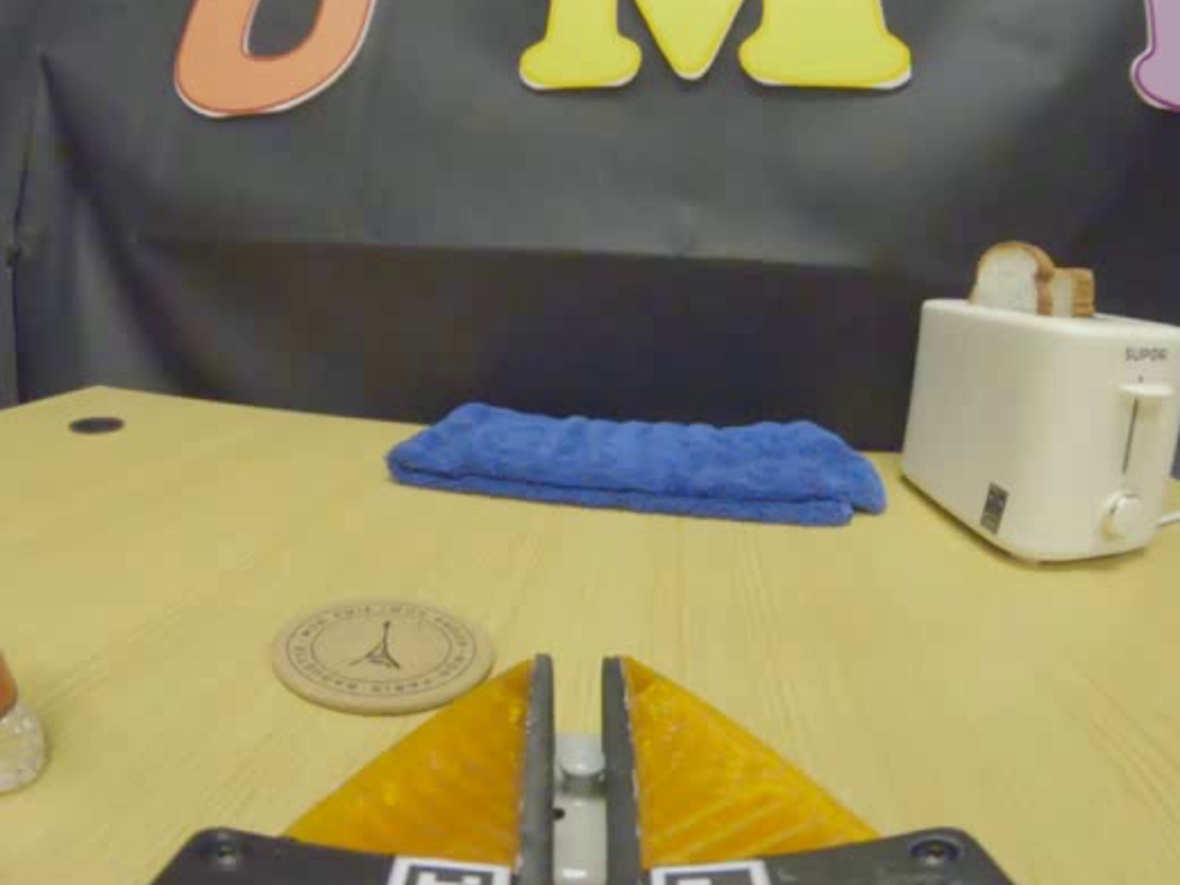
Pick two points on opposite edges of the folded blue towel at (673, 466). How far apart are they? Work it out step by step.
True size ≈ 37.5 cm
Edge pixels: (391, 449), (881, 479)
Apparent size = √((881 - 391)² + (479 - 449)²) = 491 px
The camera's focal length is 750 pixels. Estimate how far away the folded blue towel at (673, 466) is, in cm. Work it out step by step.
Distance = focal length · true size / apparent size = 750 · 37.5 / 491 = 57.3 cm
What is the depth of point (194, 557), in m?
0.376
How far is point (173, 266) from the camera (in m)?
0.789
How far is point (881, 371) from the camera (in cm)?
64.8
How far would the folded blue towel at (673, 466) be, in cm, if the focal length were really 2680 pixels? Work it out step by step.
Distance = focal length · true size / apparent size = 2680 · 37.5 / 491 = 204.7 cm
